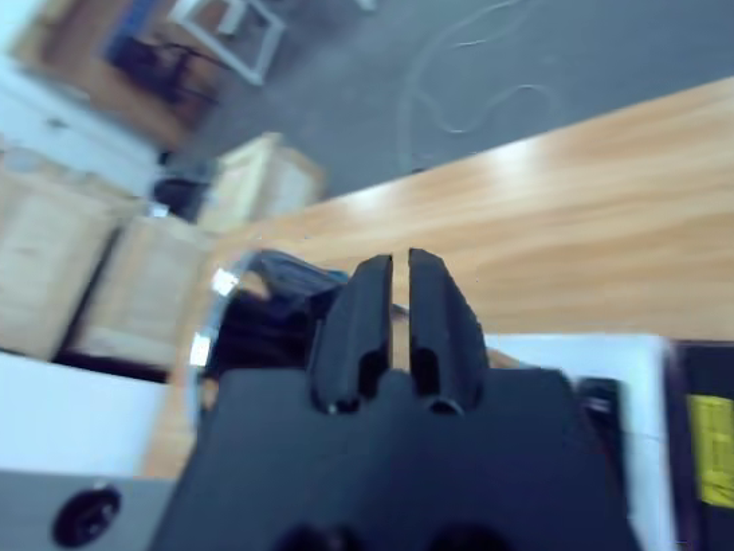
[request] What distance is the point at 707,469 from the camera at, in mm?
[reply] 158mm
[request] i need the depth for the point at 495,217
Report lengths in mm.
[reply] 485mm
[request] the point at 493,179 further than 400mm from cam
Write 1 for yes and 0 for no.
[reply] 1
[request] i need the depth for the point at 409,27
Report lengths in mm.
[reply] 2313mm
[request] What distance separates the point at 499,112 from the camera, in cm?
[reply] 160.9cm
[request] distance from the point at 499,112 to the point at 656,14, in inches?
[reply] 23.9in
